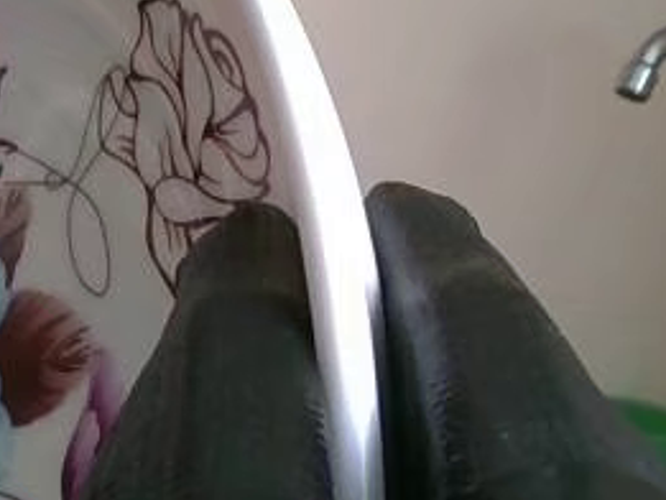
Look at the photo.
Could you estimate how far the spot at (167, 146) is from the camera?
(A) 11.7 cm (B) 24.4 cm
A
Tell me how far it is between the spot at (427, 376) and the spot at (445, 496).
0.8 cm
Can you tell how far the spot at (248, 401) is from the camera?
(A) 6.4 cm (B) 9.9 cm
A
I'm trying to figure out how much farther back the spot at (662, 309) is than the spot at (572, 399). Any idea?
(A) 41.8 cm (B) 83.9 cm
B
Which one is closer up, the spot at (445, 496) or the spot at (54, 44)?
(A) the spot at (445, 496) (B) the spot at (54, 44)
A
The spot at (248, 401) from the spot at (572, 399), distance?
2.0 cm
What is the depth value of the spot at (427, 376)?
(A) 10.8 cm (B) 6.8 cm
B
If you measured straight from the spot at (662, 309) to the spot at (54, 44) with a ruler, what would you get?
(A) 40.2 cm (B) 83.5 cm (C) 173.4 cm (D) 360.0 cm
B
